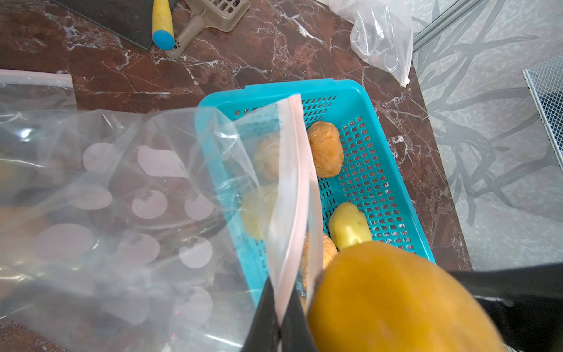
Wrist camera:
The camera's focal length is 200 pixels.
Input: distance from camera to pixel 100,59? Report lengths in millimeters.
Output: 250 millimeters
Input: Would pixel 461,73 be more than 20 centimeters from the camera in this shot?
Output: Yes
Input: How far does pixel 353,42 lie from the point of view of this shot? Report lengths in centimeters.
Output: 42.6 centimeters
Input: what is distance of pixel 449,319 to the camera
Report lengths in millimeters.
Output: 67 millimeters
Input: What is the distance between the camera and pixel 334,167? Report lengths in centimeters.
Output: 31.8 centimeters
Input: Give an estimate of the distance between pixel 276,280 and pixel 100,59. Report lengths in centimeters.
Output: 33.5 centimeters
